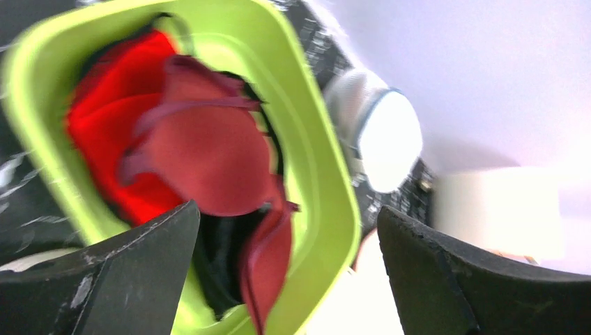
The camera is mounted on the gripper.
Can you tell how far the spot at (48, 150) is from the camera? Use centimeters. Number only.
18.6

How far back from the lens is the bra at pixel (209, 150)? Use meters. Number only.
0.256

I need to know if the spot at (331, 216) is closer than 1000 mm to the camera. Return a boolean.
true

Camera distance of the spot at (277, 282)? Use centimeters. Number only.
36.5

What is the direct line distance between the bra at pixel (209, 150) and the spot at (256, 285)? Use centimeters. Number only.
16.6

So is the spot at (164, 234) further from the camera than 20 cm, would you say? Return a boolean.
false

